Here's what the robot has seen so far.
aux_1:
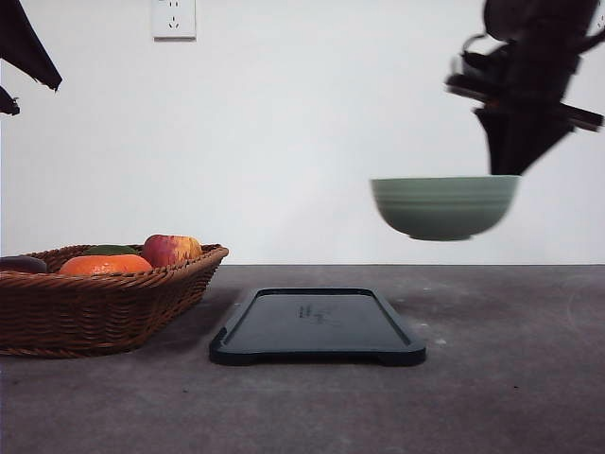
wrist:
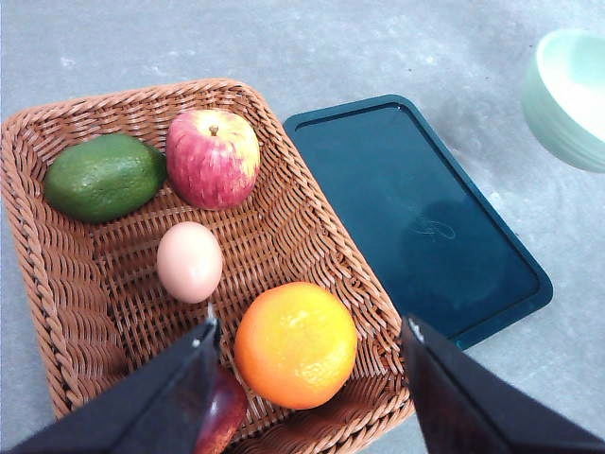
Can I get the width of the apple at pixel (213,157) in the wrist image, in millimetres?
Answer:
68 mm
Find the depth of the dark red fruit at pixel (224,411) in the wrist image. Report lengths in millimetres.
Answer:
230 mm
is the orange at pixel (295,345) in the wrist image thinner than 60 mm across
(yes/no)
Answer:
No
